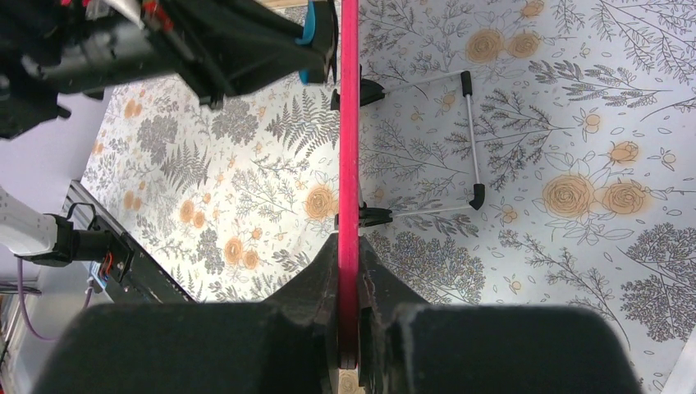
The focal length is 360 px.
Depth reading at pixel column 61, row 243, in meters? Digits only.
0.628
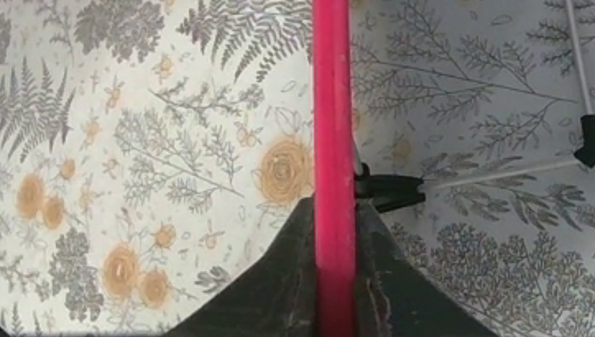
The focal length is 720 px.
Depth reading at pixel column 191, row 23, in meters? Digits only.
0.547
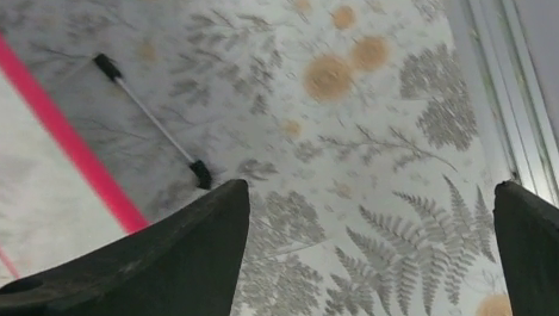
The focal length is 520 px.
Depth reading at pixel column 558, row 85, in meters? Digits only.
0.410
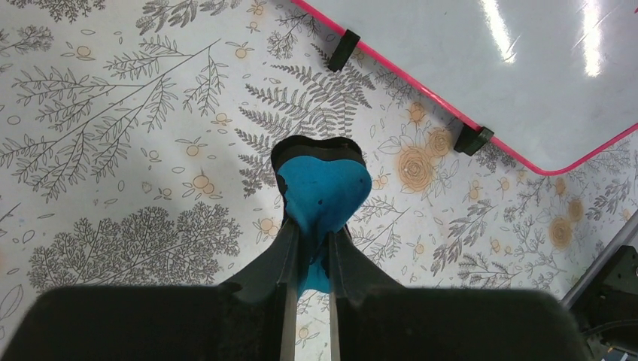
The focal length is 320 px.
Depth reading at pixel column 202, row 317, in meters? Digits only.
0.033
